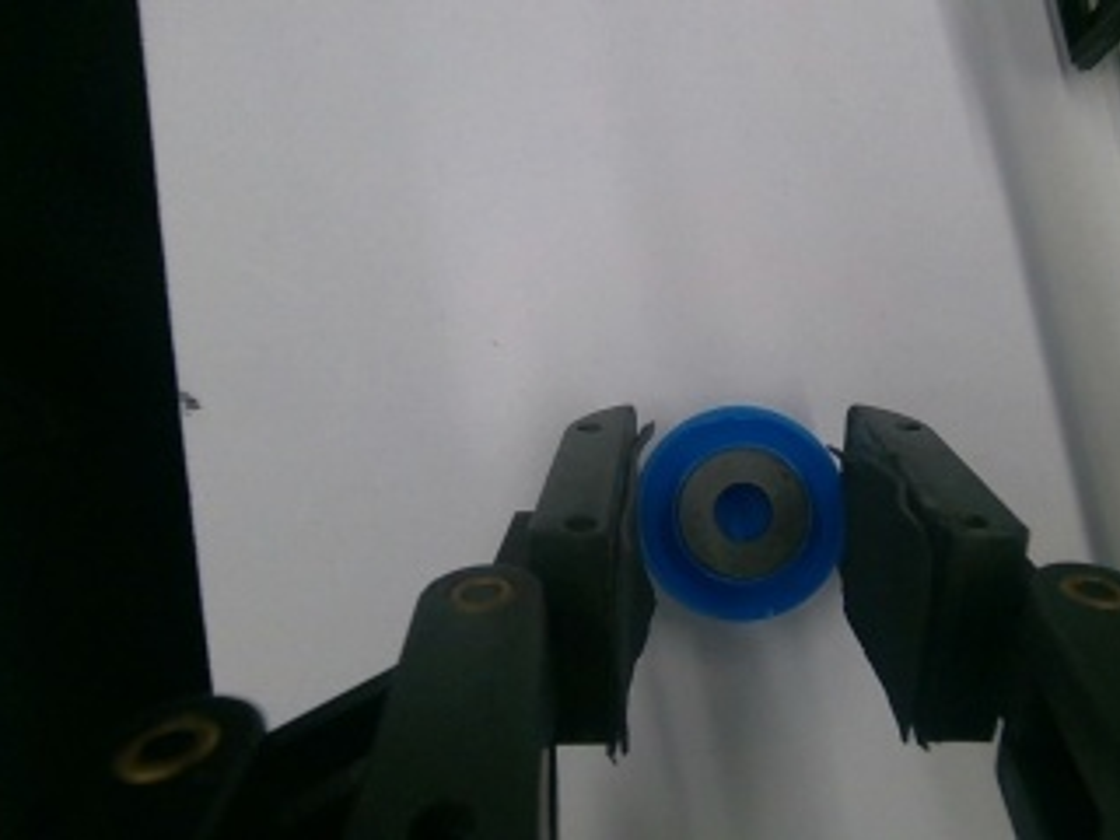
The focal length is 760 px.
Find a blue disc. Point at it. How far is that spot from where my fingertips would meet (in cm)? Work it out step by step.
Where the fingertips would meet: pixel (734, 478), depth ≈ 11.2 cm
Blue disc: pixel (740, 481), depth ≈ 9.1 cm
Forward = object depth - fingertip depth = 9.1 - 11.2 = -2.1 cm
Right of the fingertips ≈ -0.1 cm
Down from the fingertips ≈ -0.1 cm
Total distance = sqrt(forward^2 + right^2 + down^2) = sqrt((-2.1)^2 + (-0.1)^2 + (-0.1)^2) = 2.1 cm
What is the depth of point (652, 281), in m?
0.117
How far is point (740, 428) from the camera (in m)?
0.092
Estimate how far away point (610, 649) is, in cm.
6.9
